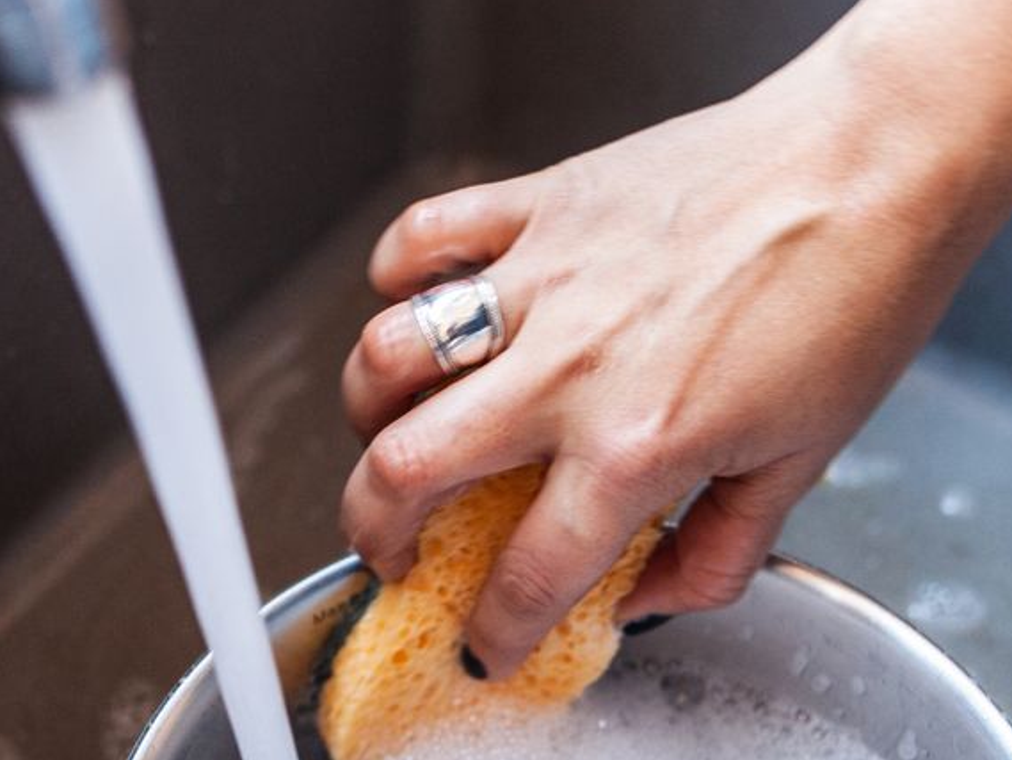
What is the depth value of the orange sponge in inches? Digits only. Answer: 16.3
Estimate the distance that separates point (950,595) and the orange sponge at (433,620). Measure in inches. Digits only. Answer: 7.8
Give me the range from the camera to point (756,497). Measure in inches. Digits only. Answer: 15.7
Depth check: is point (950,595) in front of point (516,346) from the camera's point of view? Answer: No
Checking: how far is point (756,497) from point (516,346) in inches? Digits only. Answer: 2.3
